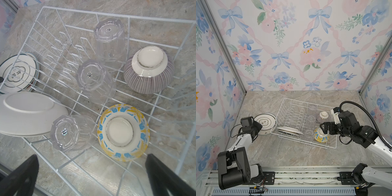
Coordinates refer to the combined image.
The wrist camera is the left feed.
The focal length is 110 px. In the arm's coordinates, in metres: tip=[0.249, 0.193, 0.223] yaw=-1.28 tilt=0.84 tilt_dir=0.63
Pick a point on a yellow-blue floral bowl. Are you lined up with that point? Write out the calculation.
Yellow-blue floral bowl: at (123, 132)
Going straight down, the gripper lands at: (114, 147)
Offset right in the picture ~ 0.019 m
Offset up in the picture ~ 0.025 m
Picture right, in the arm's axes = (cos(yaw), sin(yaw)) = (cos(-1.28), sin(-1.28)) = (0.287, -0.958)
Picture up, in the arm's axes = (-sin(yaw), cos(yaw)) = (0.958, 0.287)
Move = offset right * picture right + offset up * picture up = 0.019 * (0.287, -0.958) + 0.025 * (0.958, 0.287) = (0.029, -0.011) m
New position = tip + move = (0.249, 0.193) + (0.029, -0.011) = (0.278, 0.182) m
Distance to move = sqrt(0.029**2 + (-0.011)**2) = 0.031 m
Lined up (within 0.02 m)? 0.031 >= 0.02, so no
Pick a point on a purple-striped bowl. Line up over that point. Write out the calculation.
Purple-striped bowl: at (149, 76)
Going straight down, the gripper lands at: (114, 147)
Offset right in the picture ~ 0.080 m
Offset up in the picture ~ 0.128 m
Picture right, in the arm's axes = (cos(yaw), sin(yaw)) = (cos(-1.28), sin(-1.28)) = (0.287, -0.958)
Picture up, in the arm's axes = (-sin(yaw), cos(yaw)) = (0.958, 0.287)
Move = offset right * picture right + offset up * picture up = 0.080 * (0.287, -0.958) + 0.128 * (0.958, 0.287) = (0.146, -0.040) m
New position = tip + move = (0.249, 0.193) + (0.146, -0.040) = (0.395, 0.153) m
Distance to move = sqrt(0.146**2 + (-0.040)**2) = 0.151 m
Lined up to begin with (within 0.02 m)? 0.151 >= 0.02, so no
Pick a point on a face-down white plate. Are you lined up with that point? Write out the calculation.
Face-down white plate: at (20, 112)
Going straight down, the gripper lands at: (114, 147)
Offset right in the picture ~ -0.187 m
Offset up in the picture ~ 0.065 m
Picture right, in the arm's axes = (cos(yaw), sin(yaw)) = (cos(-1.28), sin(-1.28)) = (0.287, -0.958)
Picture up, in the arm's axes = (-sin(yaw), cos(yaw)) = (0.958, 0.287)
Move = offset right * picture right + offset up * picture up = -0.187 * (0.287, -0.958) + 0.065 * (0.958, 0.287) = (0.009, 0.198) m
New position = tip + move = (0.249, 0.193) + (0.009, 0.198) = (0.258, 0.391) m
Distance to move = sqrt(0.009**2 + 0.198**2) = 0.198 m
Lined up (within 0.02 m)? 0.198 >= 0.02, so no
